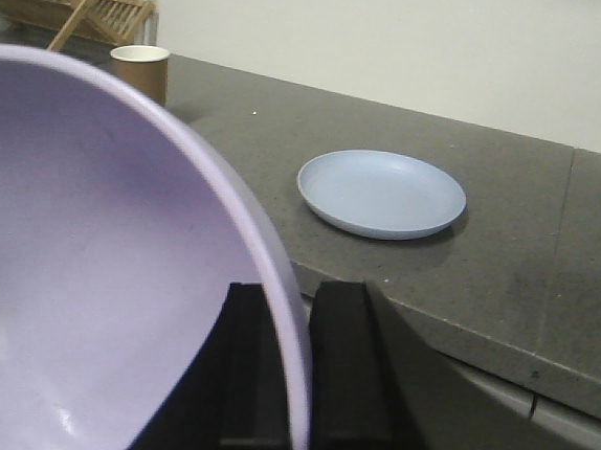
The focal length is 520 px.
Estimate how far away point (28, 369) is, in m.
0.156
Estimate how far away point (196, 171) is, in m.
0.126
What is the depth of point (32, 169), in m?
0.142
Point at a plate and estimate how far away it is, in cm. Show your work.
Position in the image: (382, 194)
Edges: (297, 183), (465, 207)
Apparent size = √((465 - 297)² + (207 - 183)²) = 170 px
True size ≈ 21.9 cm
Depth = focal length · true size / apparent size = 520 · 21.9 / 170 = 67.0 cm
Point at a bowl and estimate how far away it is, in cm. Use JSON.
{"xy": [92, 261], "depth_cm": 15.6}
